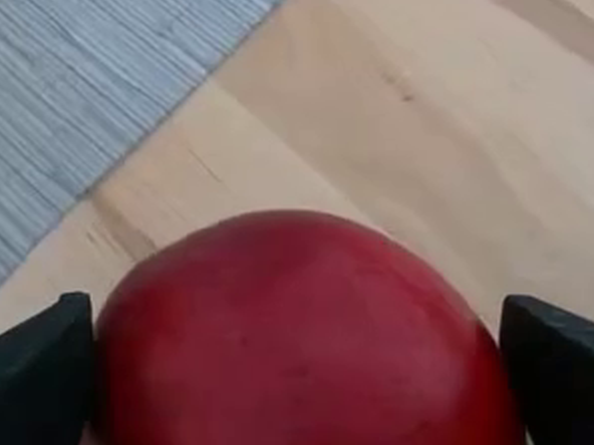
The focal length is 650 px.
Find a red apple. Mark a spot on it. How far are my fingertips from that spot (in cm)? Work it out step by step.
Where the fingertips would meet: pixel (310, 318), depth ~ 10.9 cm
Red apple: pixel (302, 385), depth ~ 8.7 cm
Ahead = object depth - fingertip depth = 8.7 - 10.9 = -2.2 cm
Right of the fingertips ~ -0.3 cm
Down from the fingertips ~ 0.5 cm
Total distance = sqrt(ahead**2 + right**2 + down**2) = sqrt((-2.2)**2 + (-0.3)**2 + 0.5**2) = 2.3 cm
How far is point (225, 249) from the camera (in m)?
0.101
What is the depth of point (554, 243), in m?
0.170
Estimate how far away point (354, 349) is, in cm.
8.9
